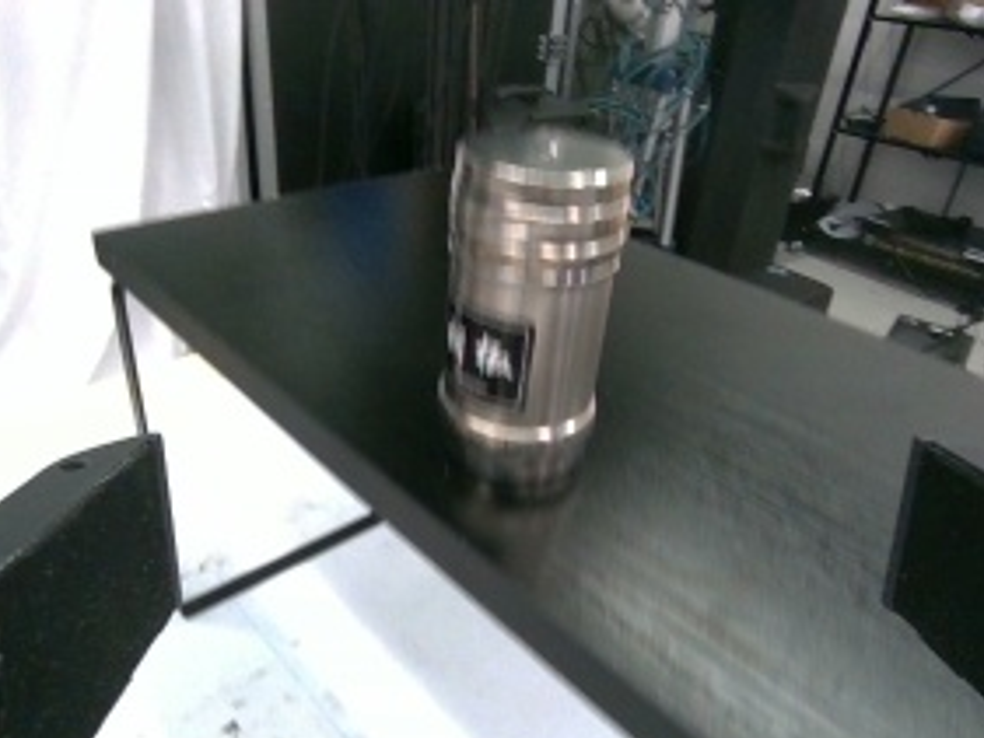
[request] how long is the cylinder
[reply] 9.1 cm.
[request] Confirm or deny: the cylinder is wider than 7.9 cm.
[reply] No.
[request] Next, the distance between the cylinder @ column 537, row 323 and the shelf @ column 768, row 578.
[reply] 7.9 cm.
